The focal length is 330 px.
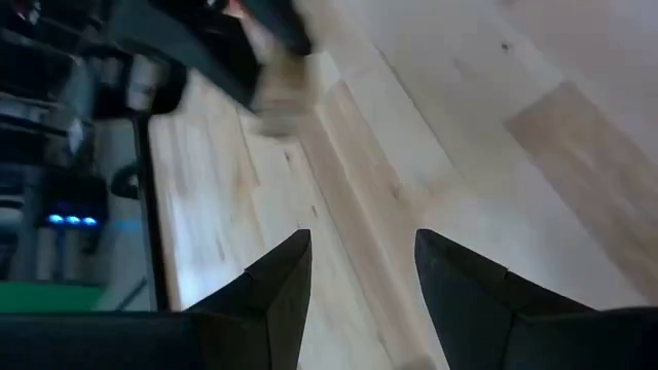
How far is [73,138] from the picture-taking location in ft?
11.136

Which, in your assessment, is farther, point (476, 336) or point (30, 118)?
point (30, 118)

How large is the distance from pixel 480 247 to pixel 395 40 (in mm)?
201

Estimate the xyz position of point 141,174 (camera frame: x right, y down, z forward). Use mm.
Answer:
(-345, -25, 599)

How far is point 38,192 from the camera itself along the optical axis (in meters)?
2.836

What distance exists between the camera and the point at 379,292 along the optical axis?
0.910ft

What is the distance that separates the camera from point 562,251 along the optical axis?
20.2 cm

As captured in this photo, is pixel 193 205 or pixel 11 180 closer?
pixel 193 205

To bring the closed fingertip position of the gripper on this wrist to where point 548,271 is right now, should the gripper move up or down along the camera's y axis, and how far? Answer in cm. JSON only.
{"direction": "down", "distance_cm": 3.3}

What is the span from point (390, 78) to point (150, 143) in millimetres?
523

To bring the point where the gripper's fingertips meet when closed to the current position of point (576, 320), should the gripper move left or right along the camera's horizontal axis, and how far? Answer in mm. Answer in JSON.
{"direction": "right", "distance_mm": 23}

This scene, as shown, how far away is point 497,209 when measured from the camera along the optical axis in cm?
23.1

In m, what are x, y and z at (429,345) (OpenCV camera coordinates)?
(0.072, 0.117, 0.245)

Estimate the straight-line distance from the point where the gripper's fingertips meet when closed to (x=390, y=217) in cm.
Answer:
17.8

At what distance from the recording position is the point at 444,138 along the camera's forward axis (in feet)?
0.865

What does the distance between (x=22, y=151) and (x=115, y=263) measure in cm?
149.1

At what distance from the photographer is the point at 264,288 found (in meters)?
0.067

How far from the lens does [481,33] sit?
25.8cm

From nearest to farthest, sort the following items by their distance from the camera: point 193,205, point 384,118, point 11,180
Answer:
point 384,118
point 193,205
point 11,180

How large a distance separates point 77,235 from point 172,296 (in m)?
3.484

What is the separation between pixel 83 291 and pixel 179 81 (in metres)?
3.421

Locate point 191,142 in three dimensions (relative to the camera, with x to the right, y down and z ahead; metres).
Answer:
(-0.225, -0.073, 0.533)

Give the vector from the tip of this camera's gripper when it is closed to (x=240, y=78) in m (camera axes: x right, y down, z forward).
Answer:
(-0.048, -0.064, 0.027)

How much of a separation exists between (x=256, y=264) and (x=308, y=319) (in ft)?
0.876

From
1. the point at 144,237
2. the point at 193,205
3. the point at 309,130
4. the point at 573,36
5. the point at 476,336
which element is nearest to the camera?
the point at 476,336

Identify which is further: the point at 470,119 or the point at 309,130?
the point at 309,130

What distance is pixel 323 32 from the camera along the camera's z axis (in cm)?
37.7
